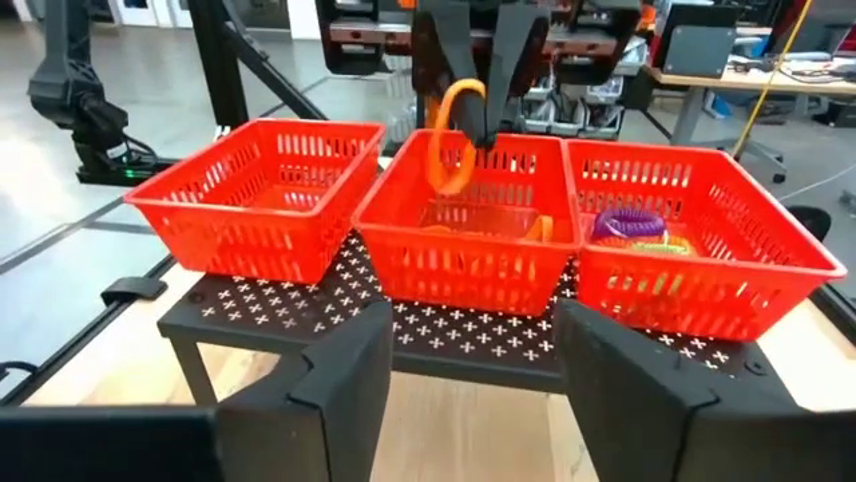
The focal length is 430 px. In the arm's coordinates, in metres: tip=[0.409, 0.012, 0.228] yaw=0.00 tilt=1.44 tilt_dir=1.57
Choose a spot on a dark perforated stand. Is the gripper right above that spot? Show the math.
Dark perforated stand: pixel (459, 343)
Going straight down, the gripper lands: below the picture
Error right in the picture ≈ 0.005 m
Error up in the picture ≈ 0.086 m
Picture right, in the arm's axes = (cos(yaw), sin(yaw)) = (cos(0.00), sin(0.00)) = (1.000, 0.000)
Picture up, in the arm's axes = (-sin(yaw), cos(yaw)) = (0.000, 1.000)
Move = error right × picture right + error up × picture up = 0.005 × (1.000, 0.000) + 0.086 × (0.000, 1.000) = (0.005, 0.086) m
Target = tip + move = (0.409, 0.012) + (0.005, 0.086) = (0.414, 0.098) m
Distance to move = √(0.005² + 0.086²) = 0.086 m
Lined up (within 0.02 m)? 0.086 ≥ 0.02, so no
